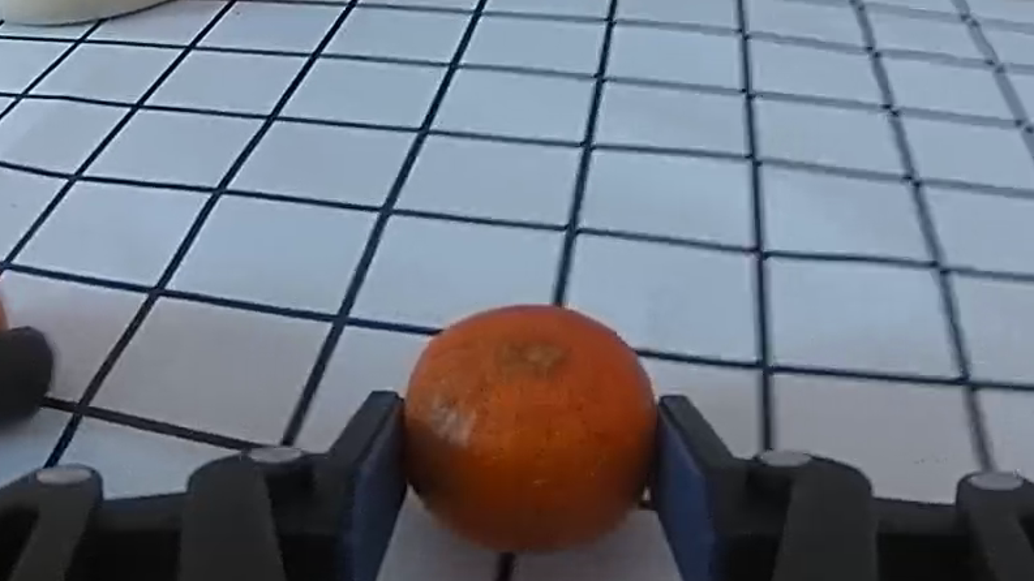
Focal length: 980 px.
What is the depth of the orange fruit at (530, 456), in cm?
14.0
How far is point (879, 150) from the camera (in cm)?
27.9
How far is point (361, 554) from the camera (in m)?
0.099
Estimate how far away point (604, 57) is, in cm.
32.1
